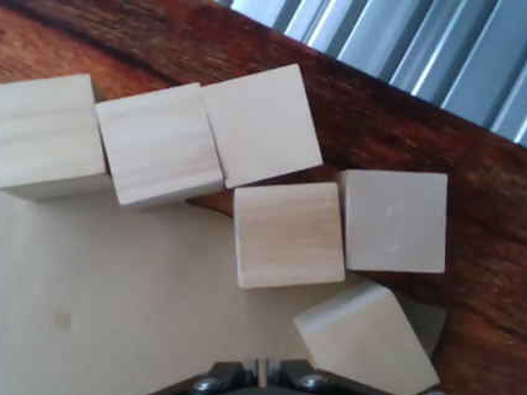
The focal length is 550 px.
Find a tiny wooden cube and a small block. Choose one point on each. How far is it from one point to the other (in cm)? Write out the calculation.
Tiny wooden cube: pixel (287, 215), depth ≈ 32.0 cm
Small block: pixel (257, 103), depth ≈ 32.0 cm
Offset in the image plane ≈ 6.7 cm
Depth offset = 32.0 - 32.0 = 0.0 cm
Total distance = √(offset in the image plane² + depth offset²) = √(6.7² + 0.0²) = 6.7 cm
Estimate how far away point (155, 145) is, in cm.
31.5
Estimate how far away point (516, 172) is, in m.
0.390
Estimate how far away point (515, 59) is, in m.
0.389
